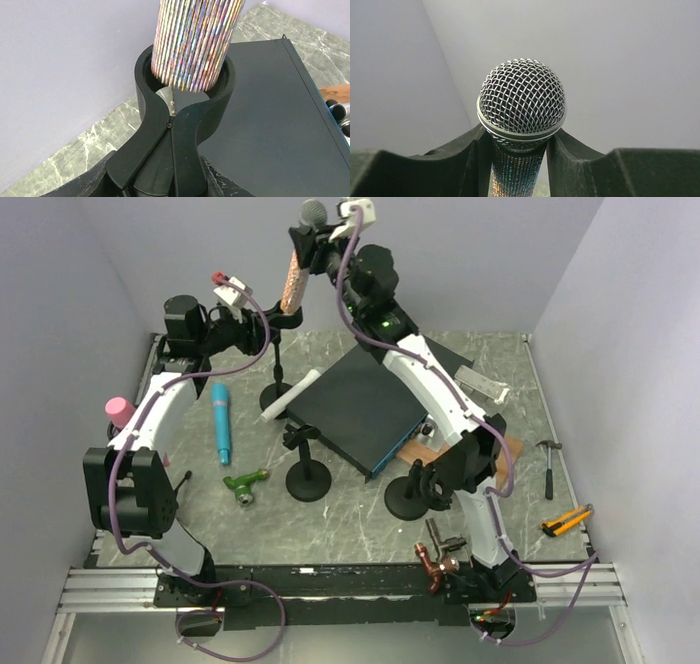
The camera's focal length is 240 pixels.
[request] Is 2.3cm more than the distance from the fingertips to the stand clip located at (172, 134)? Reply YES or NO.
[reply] NO
